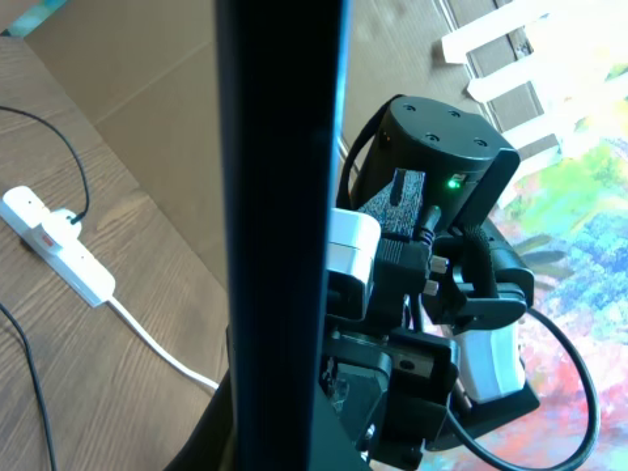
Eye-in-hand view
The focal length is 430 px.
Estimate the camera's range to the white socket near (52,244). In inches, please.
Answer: 21.9 inches.
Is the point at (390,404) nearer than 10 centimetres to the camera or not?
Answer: no
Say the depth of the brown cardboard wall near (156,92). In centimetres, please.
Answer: I'd estimate 88.2 centimetres.
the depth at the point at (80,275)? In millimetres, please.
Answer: Maybe 595 millimetres.
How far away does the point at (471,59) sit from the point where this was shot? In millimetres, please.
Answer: Somewhere near 911 millimetres.
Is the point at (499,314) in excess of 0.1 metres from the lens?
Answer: yes
